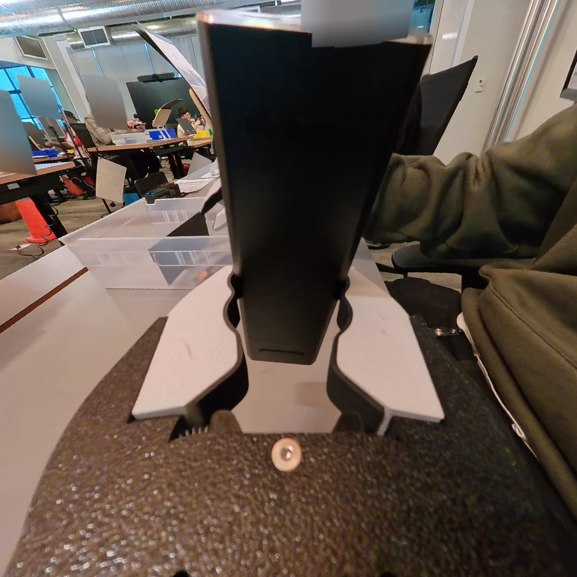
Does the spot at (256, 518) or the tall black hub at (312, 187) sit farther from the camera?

The tall black hub at (312, 187).

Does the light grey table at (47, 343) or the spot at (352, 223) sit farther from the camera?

The light grey table at (47, 343).

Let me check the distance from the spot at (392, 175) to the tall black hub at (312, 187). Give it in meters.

0.345 m.

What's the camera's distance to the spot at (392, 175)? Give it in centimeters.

35.6 cm.

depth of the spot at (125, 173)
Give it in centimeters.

292.3 cm.

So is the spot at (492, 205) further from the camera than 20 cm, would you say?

Yes.

